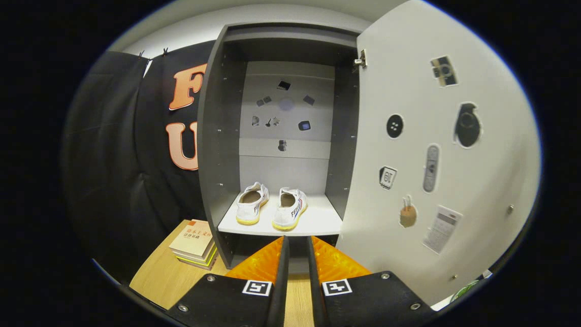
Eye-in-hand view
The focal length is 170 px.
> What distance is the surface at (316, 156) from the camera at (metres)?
Close to 0.607 metres.
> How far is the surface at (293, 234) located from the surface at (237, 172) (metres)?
Around 0.329 metres, point to point.
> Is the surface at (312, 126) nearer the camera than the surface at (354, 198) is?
no
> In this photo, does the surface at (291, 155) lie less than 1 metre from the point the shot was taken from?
yes
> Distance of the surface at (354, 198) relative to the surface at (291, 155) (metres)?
Somewhere around 0.333 metres.
